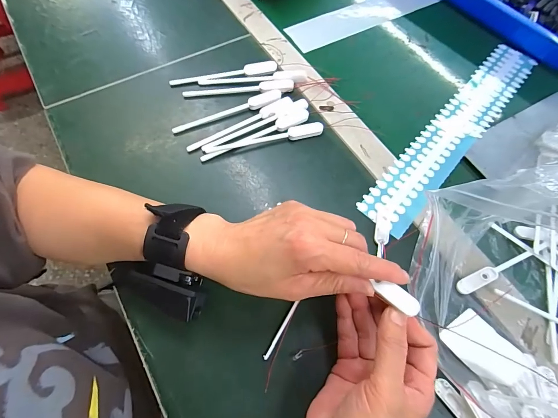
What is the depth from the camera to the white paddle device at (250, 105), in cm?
40.0
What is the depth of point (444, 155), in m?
0.408
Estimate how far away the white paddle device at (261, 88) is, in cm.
41.9
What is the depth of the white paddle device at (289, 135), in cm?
38.1
